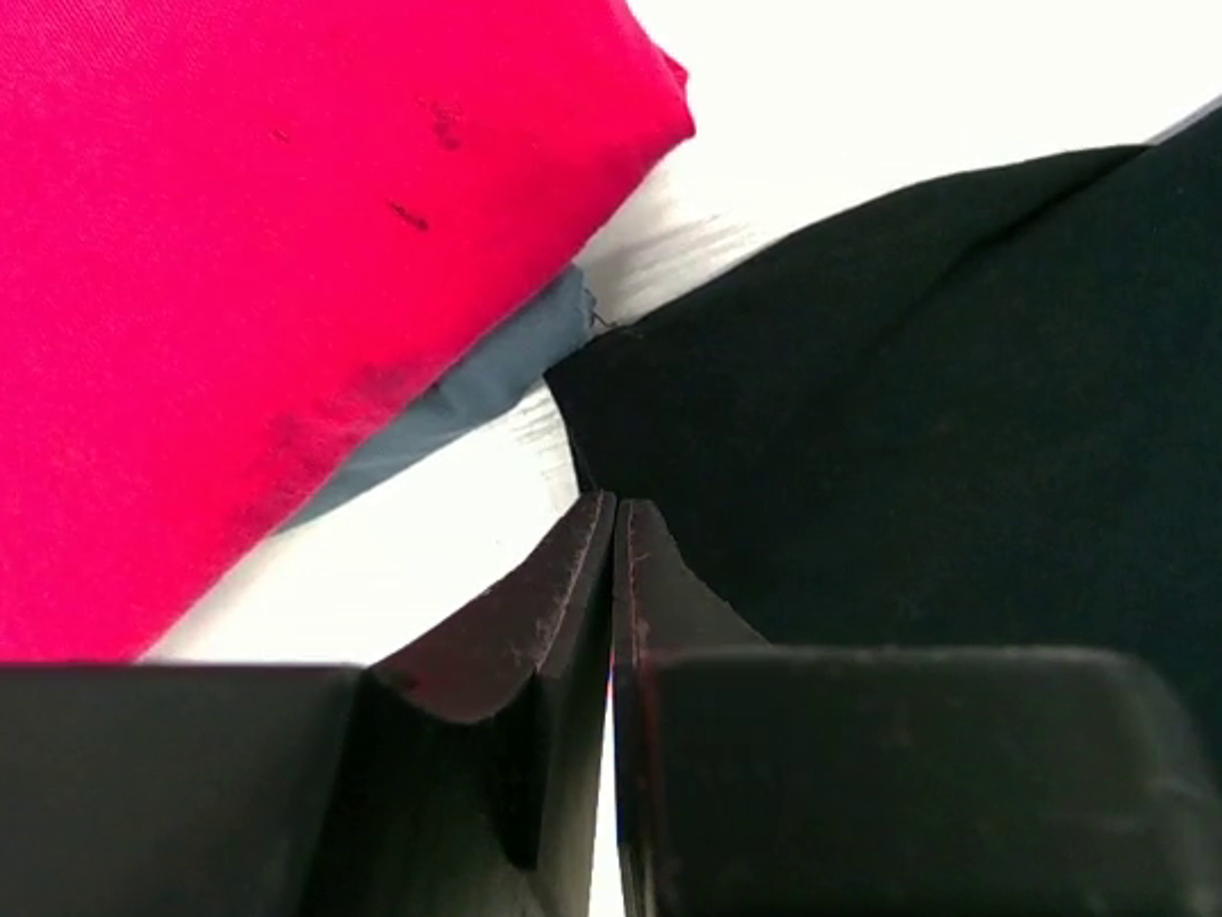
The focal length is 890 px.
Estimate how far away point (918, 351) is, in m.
0.208
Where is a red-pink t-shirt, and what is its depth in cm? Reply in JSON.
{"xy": [228, 194], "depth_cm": 12.2}
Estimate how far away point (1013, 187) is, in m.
0.203
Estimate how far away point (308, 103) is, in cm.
12.1
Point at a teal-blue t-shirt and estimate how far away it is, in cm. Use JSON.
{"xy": [490, 381], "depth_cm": 16.3}
